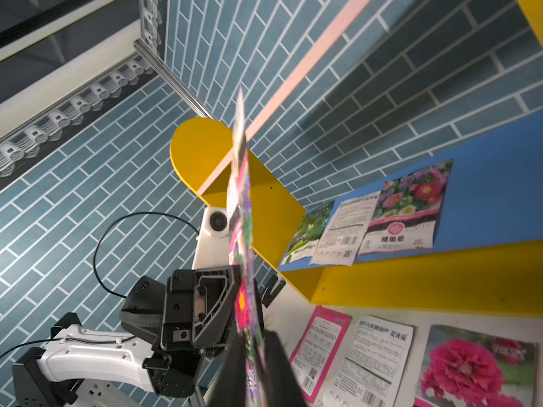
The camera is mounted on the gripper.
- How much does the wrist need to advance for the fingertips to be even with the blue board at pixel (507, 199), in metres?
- ~0.179 metres
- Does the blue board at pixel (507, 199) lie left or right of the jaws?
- Right
